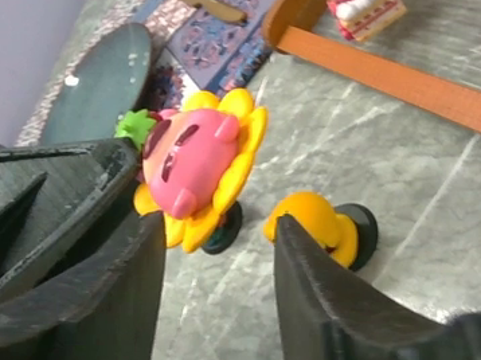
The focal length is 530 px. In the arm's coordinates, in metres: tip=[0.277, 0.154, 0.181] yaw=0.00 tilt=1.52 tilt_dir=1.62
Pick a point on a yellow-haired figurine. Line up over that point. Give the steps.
Yellow-haired figurine: at (343, 230)
Where the gripper would land: (471, 356)
Offset right in the image ≈ -0.044 m
Offset up in the image ≈ 0.074 m
Image right, in the arm's axes = (cos(yaw), sin(yaw)) = (cos(0.00), sin(0.00)) = (1.000, 0.000)
Image up, in the arm's axes = (-sin(yaw), cos(yaw)) = (0.000, 1.000)
Move = offset right × image right + offset up × image up = -0.044 × (1.000, 0.000) + 0.074 × (0.000, 1.000) = (-0.044, 0.074) m
Goal = tip + move = (0.277, 0.154) + (-0.044, 0.074) = (0.233, 0.228) m
Distance to move = √((-0.044)² + 0.074²) = 0.086 m
Already lined up (within 0.02 m)? 0.086 ≥ 0.02, so no
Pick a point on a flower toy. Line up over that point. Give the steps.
Flower toy: at (196, 149)
Where the gripper would land: (471, 356)
Offset right in the image ≈ 0.000 m
Offset up in the image ≈ 0.023 m
Image right, in the arm's axes = (cos(yaw), sin(yaw)) = (cos(0.00), sin(0.00)) = (1.000, 0.000)
Image up, in the arm's axes = (-sin(yaw), cos(yaw)) = (0.000, 1.000)
Move = offset right × image right + offset up × image up = 0.000 × (1.000, 0.000) + 0.023 × (0.000, 1.000) = (0.000, 0.023) m
Goal = tip + move = (0.277, 0.154) + (0.000, 0.023) = (0.277, 0.177) m
Distance to move = √(0.000² + 0.023²) = 0.023 m
Already lined up (within 0.02 m)? 0.023 ≥ 0.02, so no
